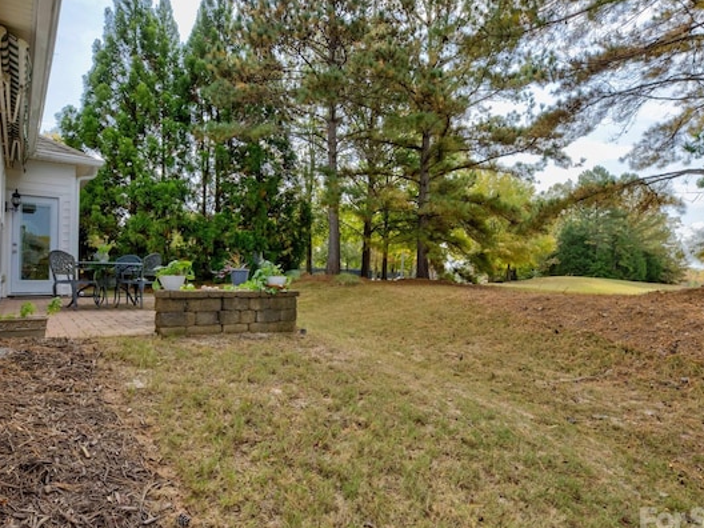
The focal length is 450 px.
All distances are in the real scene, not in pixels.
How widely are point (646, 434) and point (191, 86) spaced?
501 inches

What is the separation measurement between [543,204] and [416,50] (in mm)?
4829

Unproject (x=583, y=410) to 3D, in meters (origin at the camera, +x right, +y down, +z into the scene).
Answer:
(2.00, 1.26, 3.87)

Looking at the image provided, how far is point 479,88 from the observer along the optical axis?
10.5m

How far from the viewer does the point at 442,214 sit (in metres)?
11.0

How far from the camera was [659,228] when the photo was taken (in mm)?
26669

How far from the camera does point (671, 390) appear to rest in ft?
13.6

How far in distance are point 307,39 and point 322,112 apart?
7.77 feet

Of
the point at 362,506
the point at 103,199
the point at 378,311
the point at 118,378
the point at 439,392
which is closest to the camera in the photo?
the point at 362,506

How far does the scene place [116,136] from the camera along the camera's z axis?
1107 centimetres

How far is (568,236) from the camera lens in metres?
26.7

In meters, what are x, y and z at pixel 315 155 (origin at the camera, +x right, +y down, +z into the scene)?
(-1.26, -3.73, 15.40)

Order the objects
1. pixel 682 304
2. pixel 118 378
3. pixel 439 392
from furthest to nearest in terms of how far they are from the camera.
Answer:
pixel 682 304 → pixel 439 392 → pixel 118 378

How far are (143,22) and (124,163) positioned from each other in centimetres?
390

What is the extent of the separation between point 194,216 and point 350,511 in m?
11.1

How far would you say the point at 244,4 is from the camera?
37.4 ft

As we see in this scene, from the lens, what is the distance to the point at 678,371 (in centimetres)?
438

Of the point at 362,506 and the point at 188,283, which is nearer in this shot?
the point at 362,506

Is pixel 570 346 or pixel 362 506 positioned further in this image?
pixel 570 346

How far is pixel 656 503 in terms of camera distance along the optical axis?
2.64m

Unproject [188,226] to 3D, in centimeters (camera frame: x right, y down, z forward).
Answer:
(-432, -101, 1185)

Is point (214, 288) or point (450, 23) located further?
point (450, 23)

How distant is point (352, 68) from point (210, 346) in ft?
24.8
